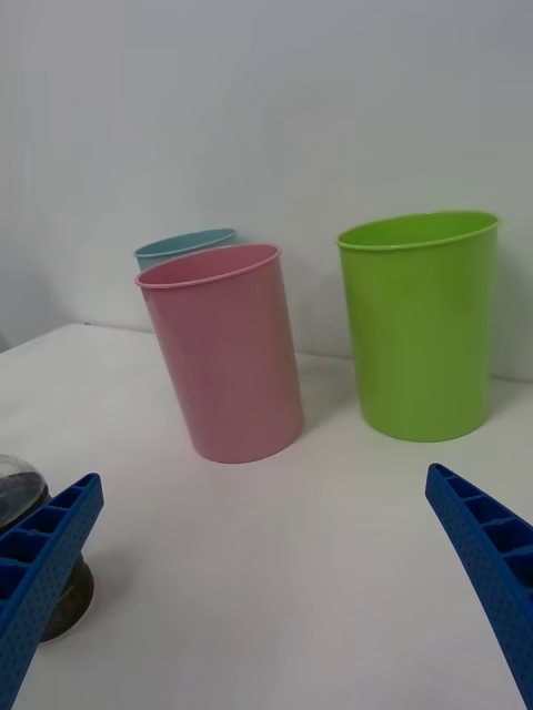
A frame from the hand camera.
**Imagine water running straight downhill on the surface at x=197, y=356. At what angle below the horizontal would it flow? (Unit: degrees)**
88

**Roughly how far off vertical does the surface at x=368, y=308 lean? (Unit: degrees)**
2

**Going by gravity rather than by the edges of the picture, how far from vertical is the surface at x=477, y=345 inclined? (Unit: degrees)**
0

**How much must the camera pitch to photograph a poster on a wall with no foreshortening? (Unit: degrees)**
24

